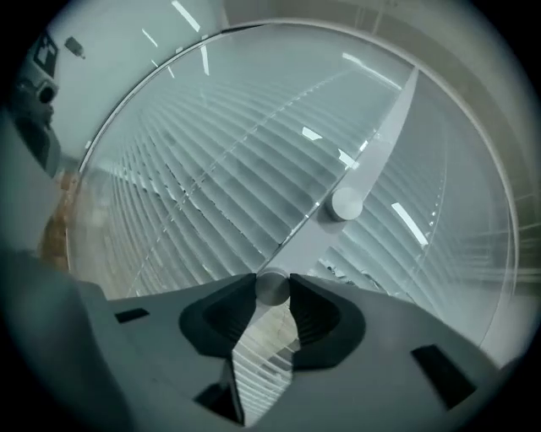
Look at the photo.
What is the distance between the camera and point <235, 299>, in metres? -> 0.078 m
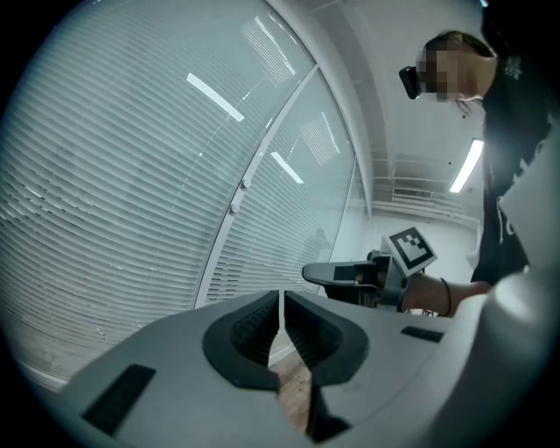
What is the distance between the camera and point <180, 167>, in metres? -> 0.330 m
